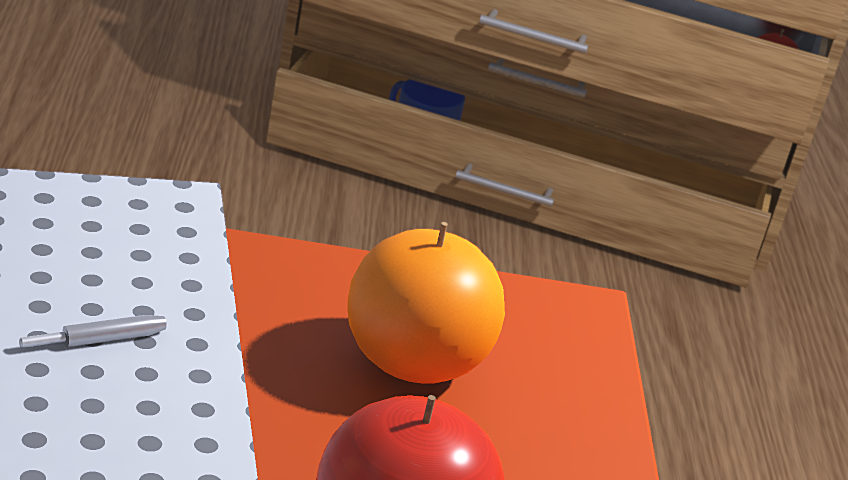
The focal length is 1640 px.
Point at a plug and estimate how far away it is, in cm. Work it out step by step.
Location: (100, 331)
Opposite edges: (19, 343), (165, 322)
Size in the image = √((165 − 19)² + (343 − 322)²) = 148 px
Real size ≈ 5.8 cm
Depth = focal length × real size ÷ size in the image = 1640 × 5.8 ÷ 148 = 64.3 cm
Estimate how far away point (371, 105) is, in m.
2.16
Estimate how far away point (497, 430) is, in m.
0.65
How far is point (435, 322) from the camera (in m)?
0.63
